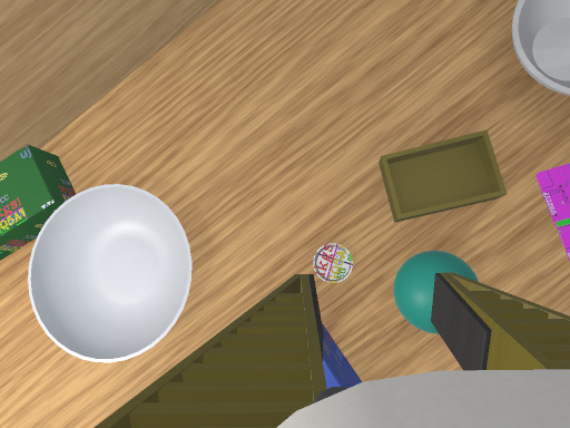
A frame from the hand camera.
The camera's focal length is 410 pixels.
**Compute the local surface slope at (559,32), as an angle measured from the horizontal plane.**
0°.

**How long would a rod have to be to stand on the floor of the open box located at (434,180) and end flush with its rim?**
0.021 m.

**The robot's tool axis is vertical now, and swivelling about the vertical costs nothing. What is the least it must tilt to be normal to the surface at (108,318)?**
29°.

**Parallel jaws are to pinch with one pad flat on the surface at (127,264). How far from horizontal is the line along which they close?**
90°.

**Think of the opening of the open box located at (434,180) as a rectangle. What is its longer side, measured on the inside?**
0.084 m.

